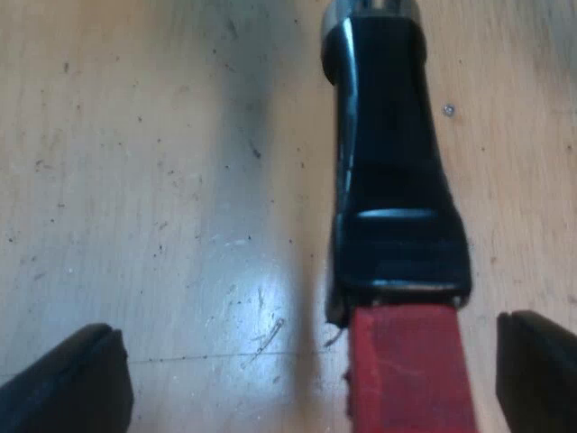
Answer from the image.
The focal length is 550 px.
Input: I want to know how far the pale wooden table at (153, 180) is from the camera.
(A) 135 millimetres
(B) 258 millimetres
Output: B
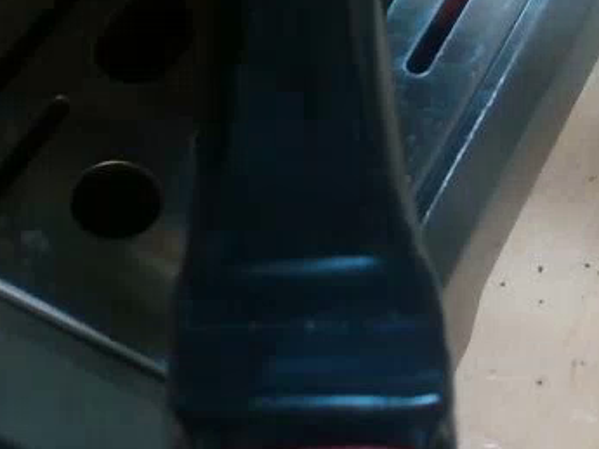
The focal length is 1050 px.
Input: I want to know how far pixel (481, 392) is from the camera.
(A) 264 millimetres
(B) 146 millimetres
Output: A
